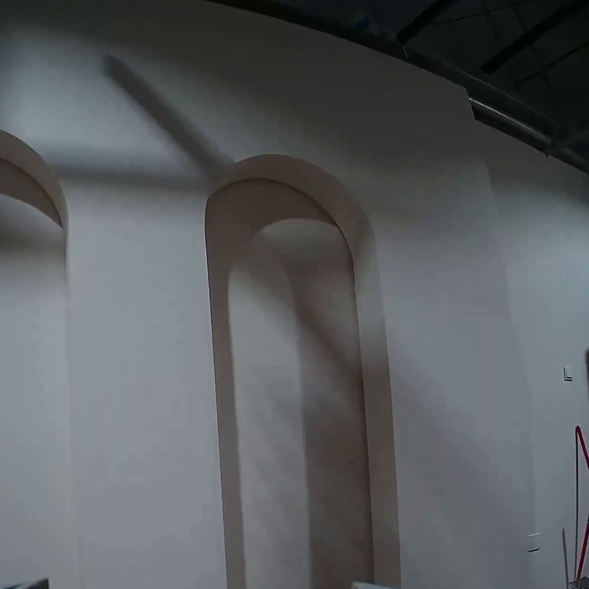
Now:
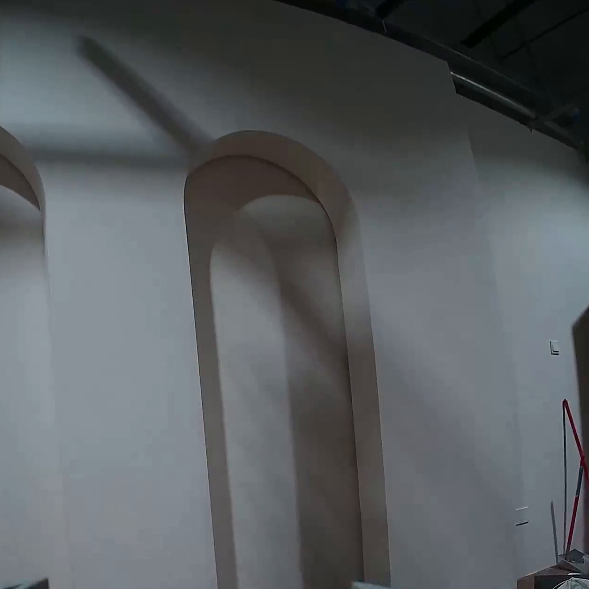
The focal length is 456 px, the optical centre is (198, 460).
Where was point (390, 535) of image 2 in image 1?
[402, 560]
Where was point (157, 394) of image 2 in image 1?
[173, 413]
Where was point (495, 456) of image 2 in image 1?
[509, 482]
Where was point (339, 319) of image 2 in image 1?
[355, 342]
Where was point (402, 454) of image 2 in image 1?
[416, 479]
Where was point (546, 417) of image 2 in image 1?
[558, 444]
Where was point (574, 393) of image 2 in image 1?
[587, 420]
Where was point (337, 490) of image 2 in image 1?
[350, 513]
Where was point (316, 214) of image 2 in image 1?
[334, 238]
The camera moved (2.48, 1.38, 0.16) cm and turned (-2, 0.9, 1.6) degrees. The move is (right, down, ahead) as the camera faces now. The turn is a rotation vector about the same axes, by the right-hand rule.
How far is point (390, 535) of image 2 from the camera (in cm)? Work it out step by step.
Match in image 1: (402, 560)
Lens distortion: small
Without the rotation = (402, 560) rotated by (2, -0.9, -1.6) degrees = (395, 537)
Parallax in x = 395 - 390 = 5 px, too small to triangulate
Depth ~ 192.5 cm
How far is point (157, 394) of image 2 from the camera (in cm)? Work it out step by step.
Match in image 1: (173, 413)
Lens distortion: small
Without the rotation = (173, 413) rotated by (2, -0.9, -1.6) degrees = (164, 398)
Parallax in x = 164 - 157 = 7 px, too small to triangulate
Depth ~ 159.4 cm
